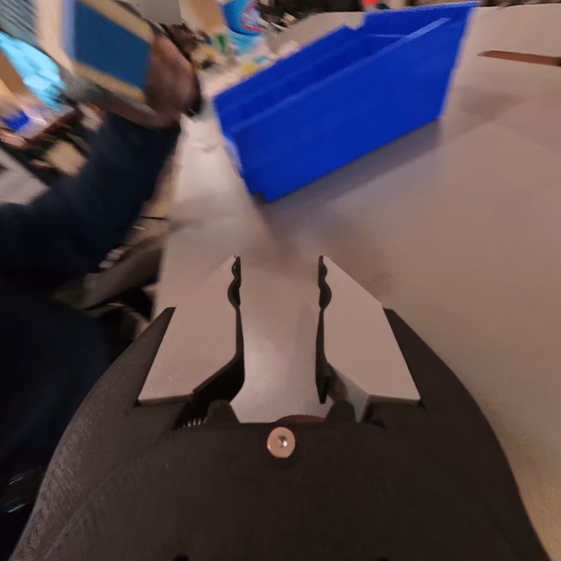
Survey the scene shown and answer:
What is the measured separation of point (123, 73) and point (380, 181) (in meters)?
0.258

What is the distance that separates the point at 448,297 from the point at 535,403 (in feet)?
0.245

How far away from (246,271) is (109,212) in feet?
0.781

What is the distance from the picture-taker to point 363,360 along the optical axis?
0.072m

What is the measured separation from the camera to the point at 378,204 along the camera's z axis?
0.857 feet

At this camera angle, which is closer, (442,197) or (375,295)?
(375,295)

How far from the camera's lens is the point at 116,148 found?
289mm

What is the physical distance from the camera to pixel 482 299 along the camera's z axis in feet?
0.555

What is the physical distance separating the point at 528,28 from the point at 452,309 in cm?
56.6

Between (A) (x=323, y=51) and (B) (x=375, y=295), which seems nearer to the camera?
(B) (x=375, y=295)

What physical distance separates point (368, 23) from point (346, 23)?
750 millimetres

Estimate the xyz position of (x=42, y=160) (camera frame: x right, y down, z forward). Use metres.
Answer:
(-1.740, -0.882, 1.724)

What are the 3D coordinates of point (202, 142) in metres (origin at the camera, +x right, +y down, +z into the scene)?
(-0.200, -0.352, 0.600)

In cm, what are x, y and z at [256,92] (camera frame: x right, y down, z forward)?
(-4.1, -31.6, 39.6)

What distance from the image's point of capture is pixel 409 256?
0.209 m

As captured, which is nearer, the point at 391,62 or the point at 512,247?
the point at 512,247

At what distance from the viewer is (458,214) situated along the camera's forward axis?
0.219 metres

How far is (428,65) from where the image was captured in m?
0.263

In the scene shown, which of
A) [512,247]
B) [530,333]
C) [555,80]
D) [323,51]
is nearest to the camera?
[530,333]

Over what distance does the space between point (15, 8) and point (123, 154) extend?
12.3cm

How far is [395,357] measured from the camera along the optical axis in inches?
2.87

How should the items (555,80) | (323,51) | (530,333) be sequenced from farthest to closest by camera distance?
(323,51), (555,80), (530,333)

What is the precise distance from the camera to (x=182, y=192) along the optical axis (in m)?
0.455
